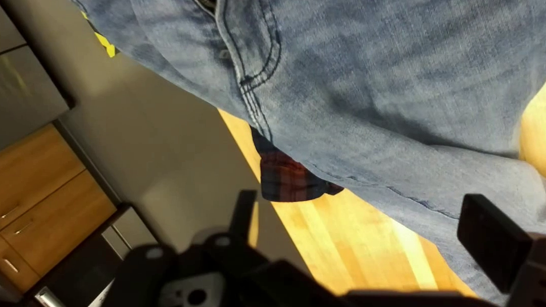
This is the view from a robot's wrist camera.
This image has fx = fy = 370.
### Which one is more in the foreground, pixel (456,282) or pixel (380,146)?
pixel (380,146)

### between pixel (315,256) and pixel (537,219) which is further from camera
pixel (315,256)

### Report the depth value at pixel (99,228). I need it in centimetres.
239.4 cm

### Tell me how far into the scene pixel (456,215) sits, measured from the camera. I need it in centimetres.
35.0 cm

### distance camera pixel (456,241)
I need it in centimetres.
39.5 cm

